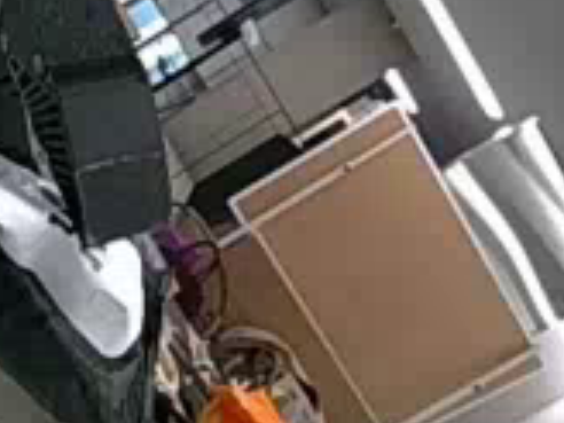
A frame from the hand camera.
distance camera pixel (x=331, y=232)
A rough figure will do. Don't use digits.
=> three hundred forty-four centimetres
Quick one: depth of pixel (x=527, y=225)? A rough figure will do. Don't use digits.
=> four hundred thirteen centimetres
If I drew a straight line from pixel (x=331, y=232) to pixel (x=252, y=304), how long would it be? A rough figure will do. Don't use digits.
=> forty-nine centimetres
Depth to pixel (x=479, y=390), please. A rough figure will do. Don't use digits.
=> three hundred sixty centimetres
